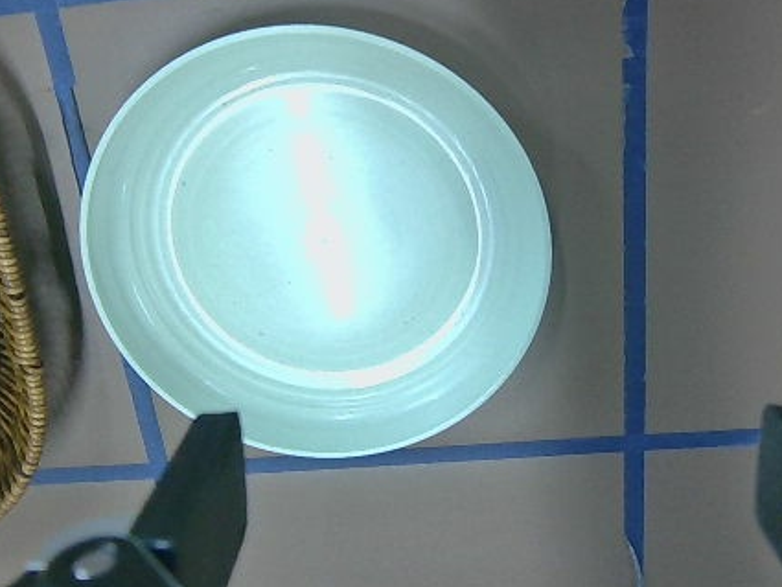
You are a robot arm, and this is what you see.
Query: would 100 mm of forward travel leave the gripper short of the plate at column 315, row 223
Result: yes
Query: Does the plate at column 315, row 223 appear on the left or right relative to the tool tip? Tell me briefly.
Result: From what I can see, left.
